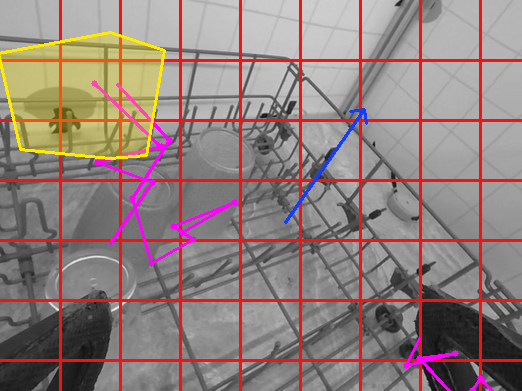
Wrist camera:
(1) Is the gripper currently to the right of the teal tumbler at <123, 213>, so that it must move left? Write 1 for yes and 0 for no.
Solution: 1
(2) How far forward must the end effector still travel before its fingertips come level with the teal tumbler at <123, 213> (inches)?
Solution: 5.6
